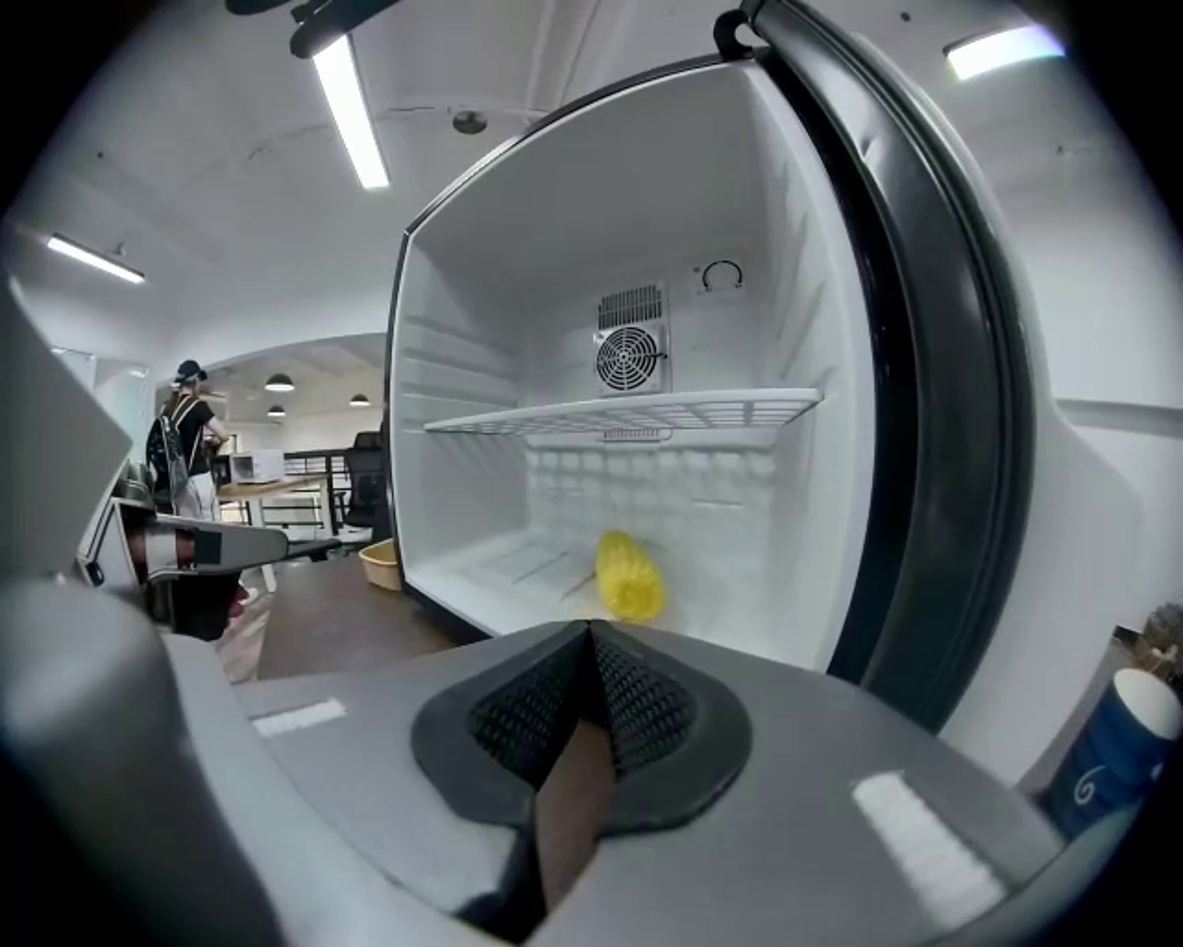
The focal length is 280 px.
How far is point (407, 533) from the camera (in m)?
0.285
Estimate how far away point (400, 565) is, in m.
0.291
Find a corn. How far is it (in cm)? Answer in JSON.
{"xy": [633, 578], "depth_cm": 19.0}
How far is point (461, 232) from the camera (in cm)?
24.7
